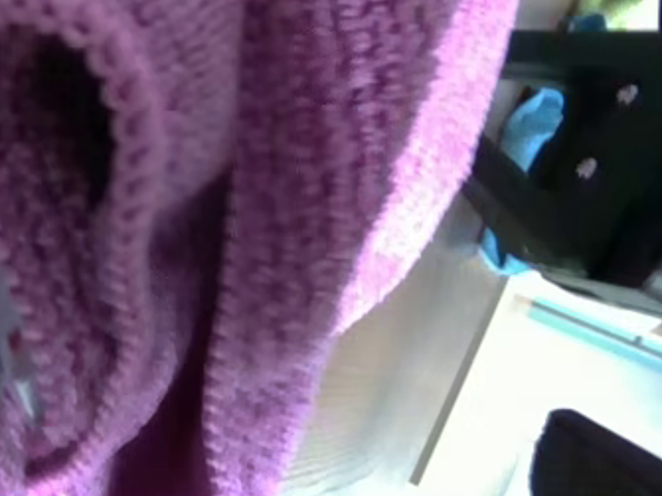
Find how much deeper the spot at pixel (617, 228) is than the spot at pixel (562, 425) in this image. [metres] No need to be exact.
approx. 0.07 metres
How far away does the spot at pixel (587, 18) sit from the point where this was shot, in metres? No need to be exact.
approx. 0.54 metres
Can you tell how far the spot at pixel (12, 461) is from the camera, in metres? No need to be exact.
approx. 0.08 metres
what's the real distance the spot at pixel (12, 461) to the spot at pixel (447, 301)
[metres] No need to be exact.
approx. 0.54 metres
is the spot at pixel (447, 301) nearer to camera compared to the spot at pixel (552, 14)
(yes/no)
no
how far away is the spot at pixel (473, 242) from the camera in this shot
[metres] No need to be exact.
approx. 0.61 metres
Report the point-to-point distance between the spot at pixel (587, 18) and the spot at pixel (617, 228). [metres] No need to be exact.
approx. 0.44 metres
